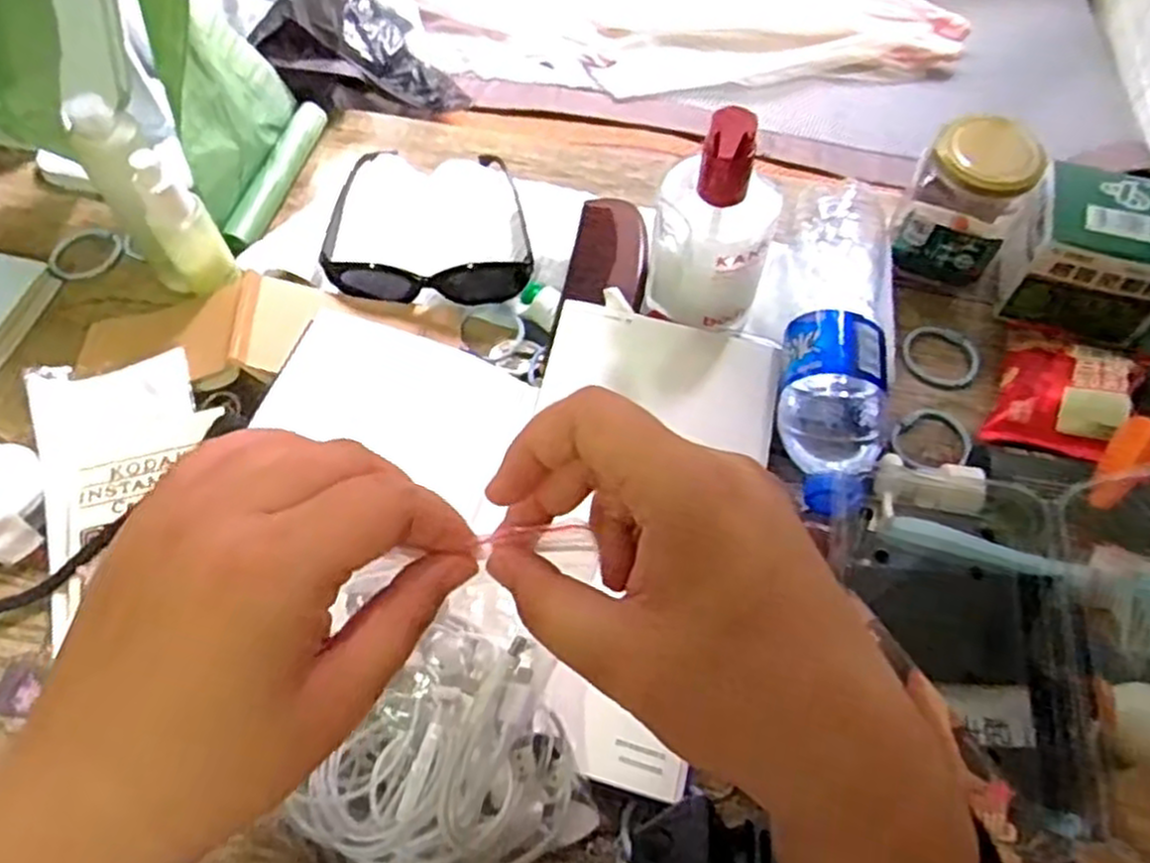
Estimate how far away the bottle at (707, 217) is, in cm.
46.0
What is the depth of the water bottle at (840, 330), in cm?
48.7
